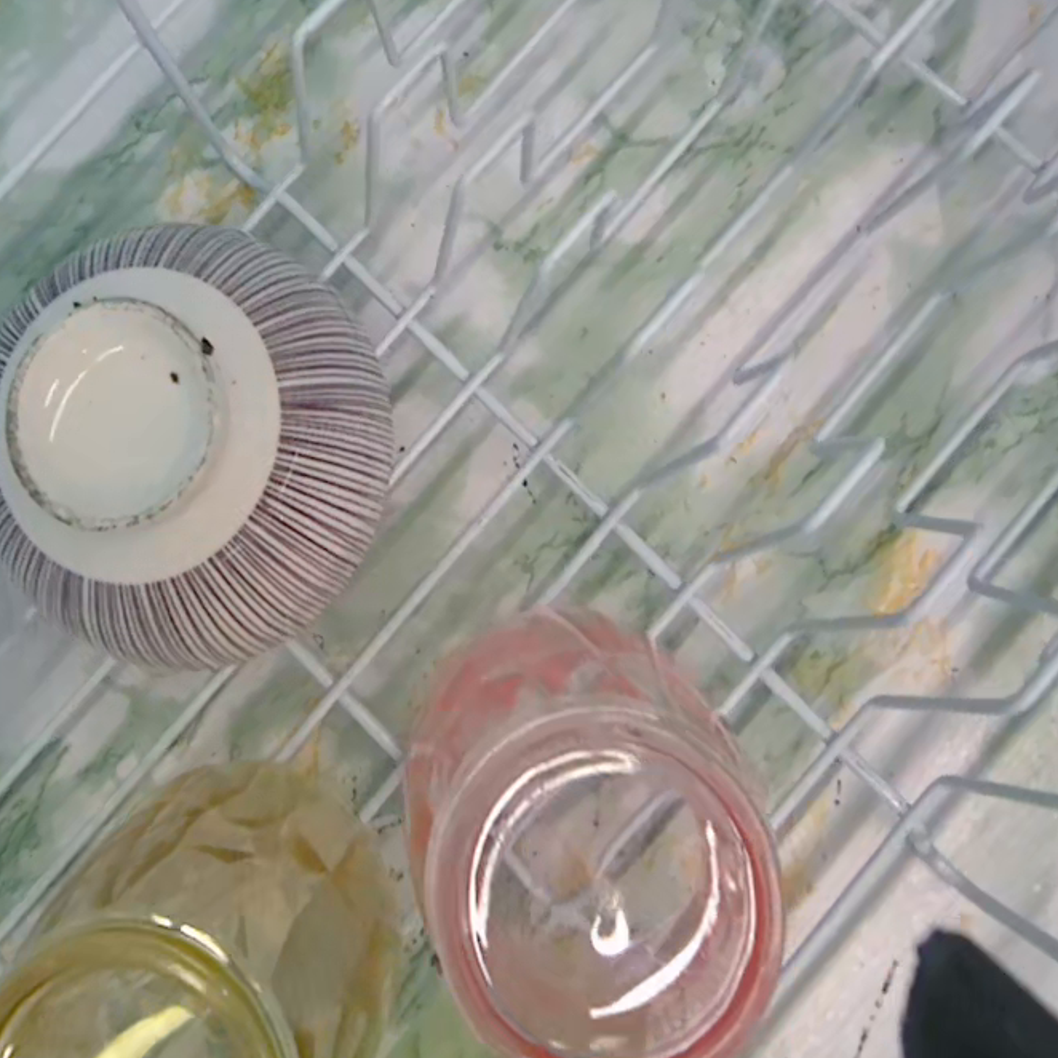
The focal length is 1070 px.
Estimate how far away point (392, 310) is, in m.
0.304
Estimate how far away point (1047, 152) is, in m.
0.317
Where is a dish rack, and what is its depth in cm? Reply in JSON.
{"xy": [958, 278], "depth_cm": 31.0}
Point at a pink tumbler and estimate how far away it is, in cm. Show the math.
Position in the image: (595, 865)
Opposite edges: (424, 912), (759, 806)
Size in the image = √((759 − 424)² + (912 − 806)²) = 351 px
Physical size ≈ 6.2 cm
Depth = focal length × physical size ÷ size in the image = 1070 × 6.2 ÷ 351 = 18.9 cm
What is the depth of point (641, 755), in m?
0.191
